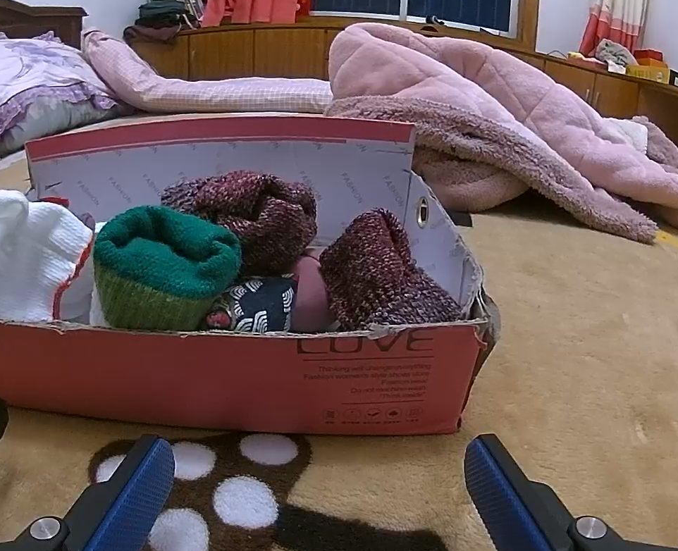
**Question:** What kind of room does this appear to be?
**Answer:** A bedroom

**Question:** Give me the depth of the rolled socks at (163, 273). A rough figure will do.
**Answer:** 13 centimeters.

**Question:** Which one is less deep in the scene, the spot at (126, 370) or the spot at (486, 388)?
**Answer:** The spot at (126, 370) sits closer.

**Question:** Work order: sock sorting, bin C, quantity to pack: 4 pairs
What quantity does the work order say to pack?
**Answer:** 4 pairs

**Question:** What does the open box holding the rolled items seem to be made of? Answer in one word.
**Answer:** Cardboard

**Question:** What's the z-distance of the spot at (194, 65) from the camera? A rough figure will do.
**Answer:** Depth: 216 centimeters.

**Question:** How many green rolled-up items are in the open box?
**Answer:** There is one green rolled-up item in the box.

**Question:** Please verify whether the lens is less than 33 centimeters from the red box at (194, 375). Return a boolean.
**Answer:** True

